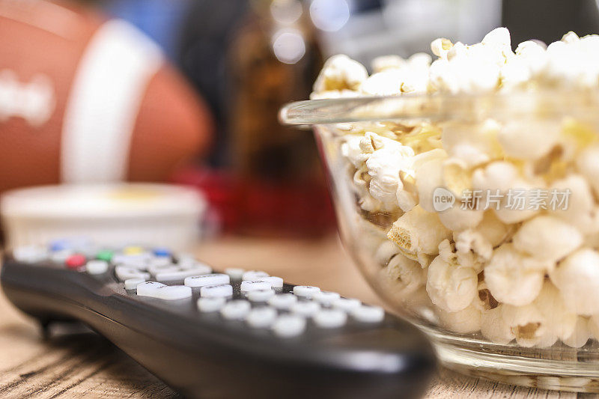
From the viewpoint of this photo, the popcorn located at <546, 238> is 29.1 centimeters away.
